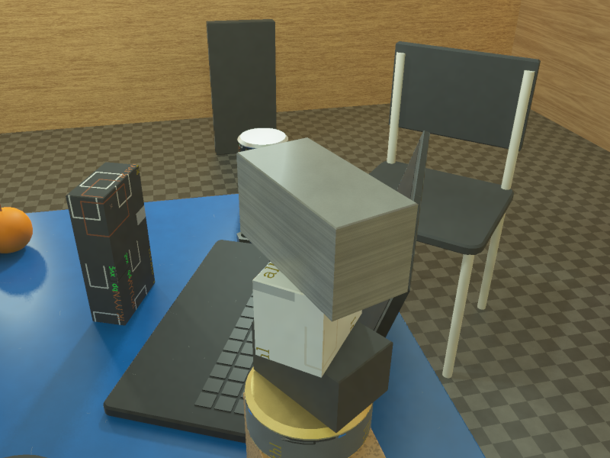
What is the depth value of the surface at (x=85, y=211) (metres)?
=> 0.580 m
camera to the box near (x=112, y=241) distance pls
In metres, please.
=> 0.598 m
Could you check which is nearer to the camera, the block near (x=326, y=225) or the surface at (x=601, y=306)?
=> the block near (x=326, y=225)
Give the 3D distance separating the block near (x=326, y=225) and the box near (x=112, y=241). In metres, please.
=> 0.392 m
